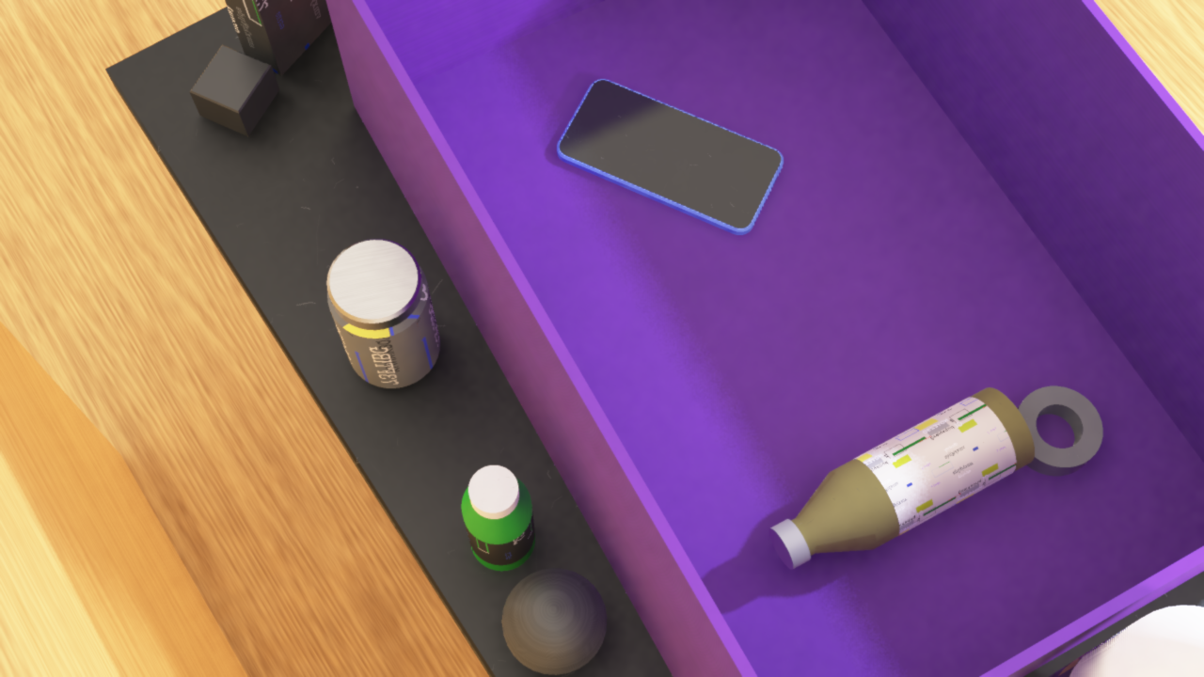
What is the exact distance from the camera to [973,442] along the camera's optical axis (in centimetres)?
95.4

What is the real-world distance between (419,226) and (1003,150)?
43.0 cm

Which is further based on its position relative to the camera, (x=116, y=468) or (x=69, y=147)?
(x=69, y=147)

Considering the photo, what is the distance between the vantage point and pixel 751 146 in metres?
1.097

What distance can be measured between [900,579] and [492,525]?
0.281m

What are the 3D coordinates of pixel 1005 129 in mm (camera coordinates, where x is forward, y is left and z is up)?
(1049, -289, 150)

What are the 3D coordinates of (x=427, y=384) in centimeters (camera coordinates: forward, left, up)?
(103.1, 12.3, -3.2)

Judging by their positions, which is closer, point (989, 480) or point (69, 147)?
point (989, 480)

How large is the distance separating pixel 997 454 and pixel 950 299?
145 millimetres

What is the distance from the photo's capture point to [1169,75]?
6.247 ft

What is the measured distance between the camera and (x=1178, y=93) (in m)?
1.894

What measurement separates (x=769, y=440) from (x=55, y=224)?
3.717 feet

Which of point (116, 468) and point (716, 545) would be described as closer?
point (716, 545)

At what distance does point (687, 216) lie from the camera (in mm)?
1083

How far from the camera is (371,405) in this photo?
102.4 cm

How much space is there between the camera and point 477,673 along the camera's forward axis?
62.63 inches

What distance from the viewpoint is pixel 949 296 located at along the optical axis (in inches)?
41.70
